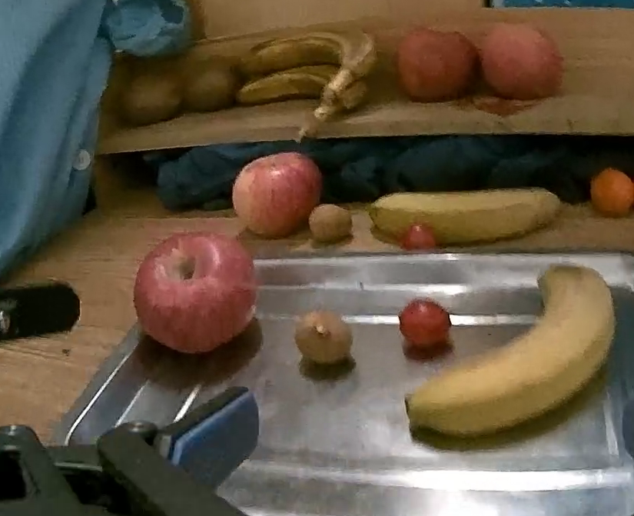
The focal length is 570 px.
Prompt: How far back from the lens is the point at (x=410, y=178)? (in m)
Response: 0.425 meters

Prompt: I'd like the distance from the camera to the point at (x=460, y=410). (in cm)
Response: 21.0 centimeters

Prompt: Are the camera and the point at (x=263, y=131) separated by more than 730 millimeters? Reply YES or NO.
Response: NO

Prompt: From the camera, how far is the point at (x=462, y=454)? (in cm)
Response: 21.0 centimeters

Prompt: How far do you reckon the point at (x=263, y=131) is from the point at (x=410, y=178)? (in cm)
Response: 12.6 centimeters

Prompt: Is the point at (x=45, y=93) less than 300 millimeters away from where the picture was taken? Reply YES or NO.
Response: NO

